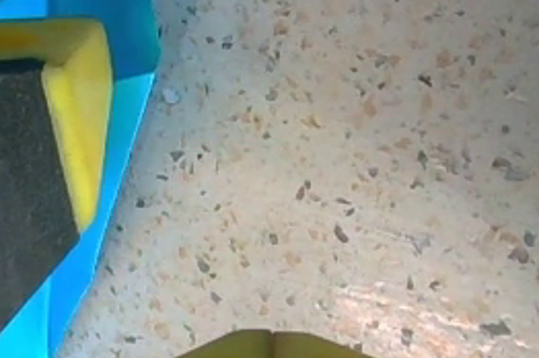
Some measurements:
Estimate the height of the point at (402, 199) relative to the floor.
0.000 m.

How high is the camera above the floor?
0.134 m.

